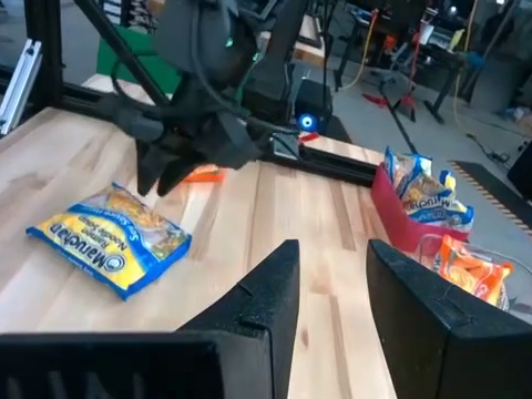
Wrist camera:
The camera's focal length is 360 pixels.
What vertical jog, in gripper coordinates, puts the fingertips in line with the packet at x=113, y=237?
Down 12 cm
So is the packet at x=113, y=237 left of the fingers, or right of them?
Left
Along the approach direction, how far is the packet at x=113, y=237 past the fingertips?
Approx. 26 cm
